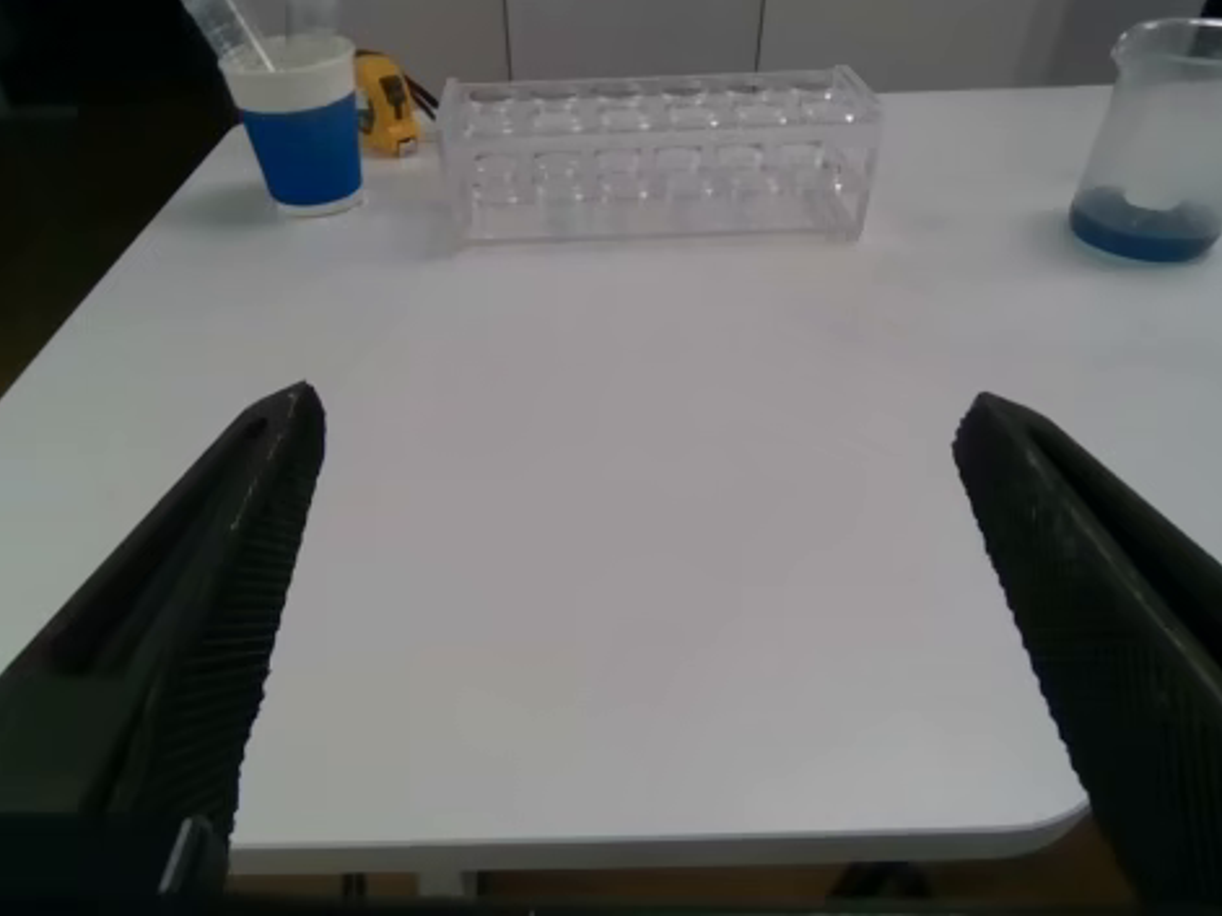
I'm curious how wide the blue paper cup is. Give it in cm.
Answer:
roughly 6 cm
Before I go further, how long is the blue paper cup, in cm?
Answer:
I'd say 10 cm.
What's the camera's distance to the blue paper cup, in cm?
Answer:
48 cm.
